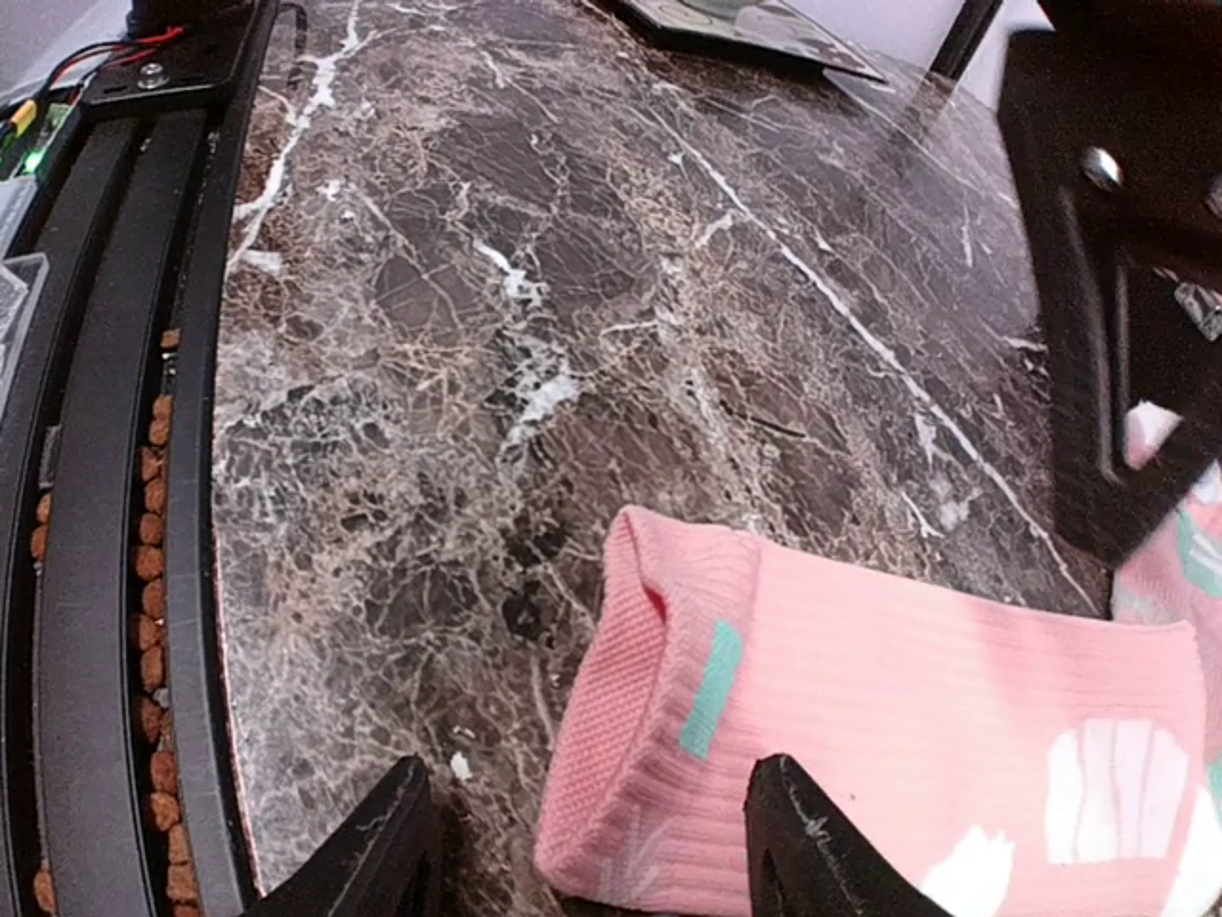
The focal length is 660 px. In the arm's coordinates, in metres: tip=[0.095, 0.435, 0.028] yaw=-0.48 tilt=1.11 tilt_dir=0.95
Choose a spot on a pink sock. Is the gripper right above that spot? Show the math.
Pink sock: at (1012, 749)
Spot straight below the gripper: (583, 798)
Gap right in the picture: about 0.106 m
Gap up in the picture: about 0.004 m
Picture right, in the arm's axes = (cos(yaw), sin(yaw)) = (cos(-0.48), sin(-0.48)) = (0.887, -0.462)
Picture up, in the arm's axes = (-sin(yaw), cos(yaw)) = (0.462, 0.887)
Move = gap right * picture right + gap up * picture up = 0.106 * (0.887, -0.462) + 0.004 * (0.462, 0.887) = (0.096, -0.045) m
New position = tip + move = (0.095, 0.435) + (0.096, -0.045) = (0.191, 0.390) m
Distance to move = sqrt(0.096^2 + (-0.045)^2) = 0.106 m
Lined up (within 0.02 m)? 0.106 >= 0.02, so no
